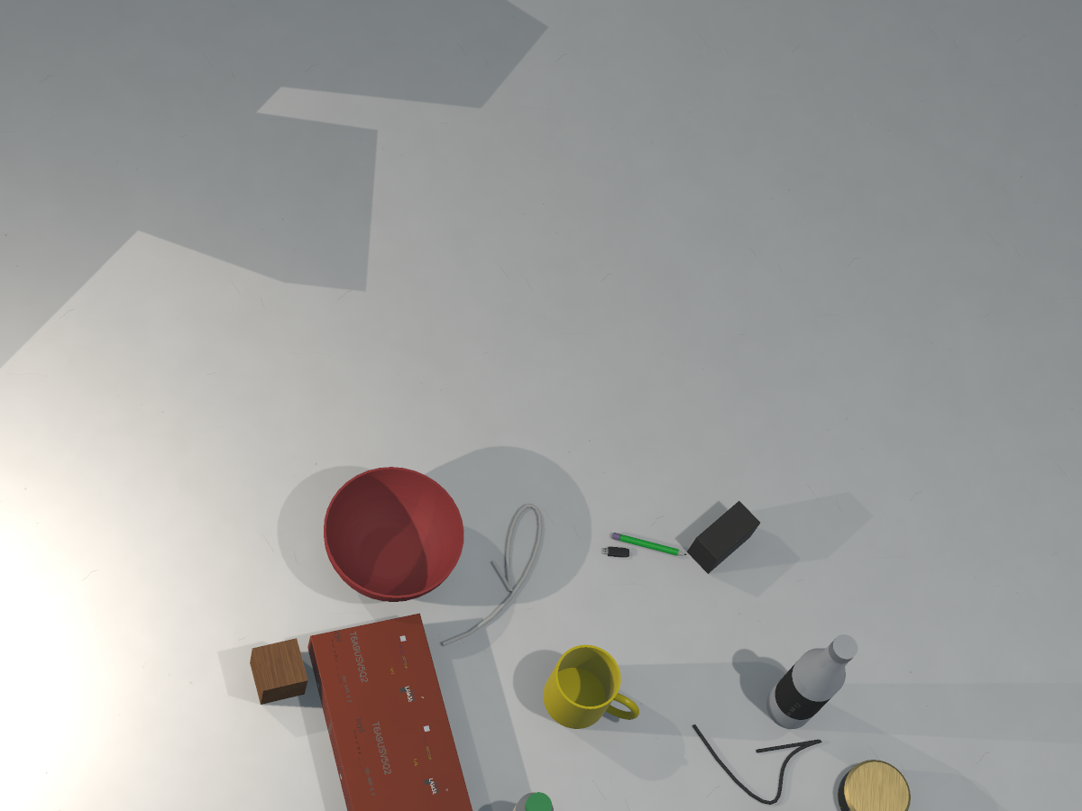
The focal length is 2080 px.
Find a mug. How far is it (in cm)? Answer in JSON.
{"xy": [585, 688], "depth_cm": 258.0}
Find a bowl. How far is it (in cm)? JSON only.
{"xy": [393, 533], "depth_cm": 262.3}
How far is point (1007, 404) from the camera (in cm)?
287.2
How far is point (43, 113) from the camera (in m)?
2.799
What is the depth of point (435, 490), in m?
2.592
